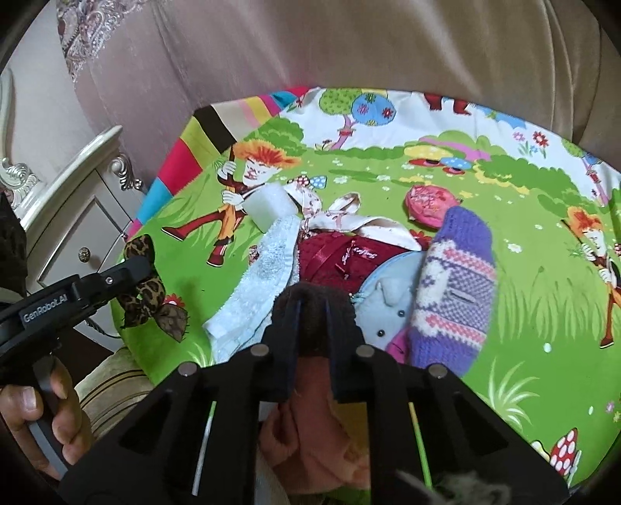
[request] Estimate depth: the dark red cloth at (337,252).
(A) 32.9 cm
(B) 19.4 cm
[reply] (B) 19.4 cm
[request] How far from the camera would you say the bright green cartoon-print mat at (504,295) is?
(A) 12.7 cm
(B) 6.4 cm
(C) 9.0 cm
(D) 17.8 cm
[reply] (D) 17.8 cm
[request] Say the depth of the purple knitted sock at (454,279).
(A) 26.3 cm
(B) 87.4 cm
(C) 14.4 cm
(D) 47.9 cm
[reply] (C) 14.4 cm
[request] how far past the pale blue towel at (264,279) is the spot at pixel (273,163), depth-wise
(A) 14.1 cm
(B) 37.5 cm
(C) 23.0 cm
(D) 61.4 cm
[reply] (C) 23.0 cm
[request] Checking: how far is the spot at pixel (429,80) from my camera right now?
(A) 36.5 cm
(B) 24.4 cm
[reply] (A) 36.5 cm
